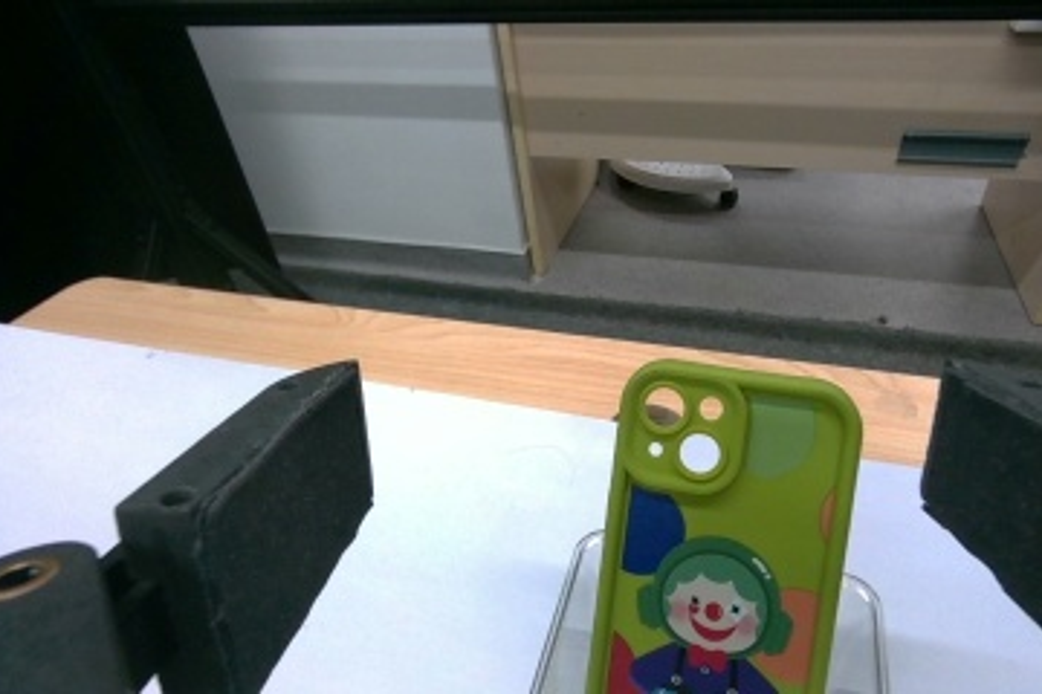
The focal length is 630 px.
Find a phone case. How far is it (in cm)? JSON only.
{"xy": [725, 533], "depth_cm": 20.3}
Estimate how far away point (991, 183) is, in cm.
171.6
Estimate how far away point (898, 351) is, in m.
1.355
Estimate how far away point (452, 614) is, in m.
0.282
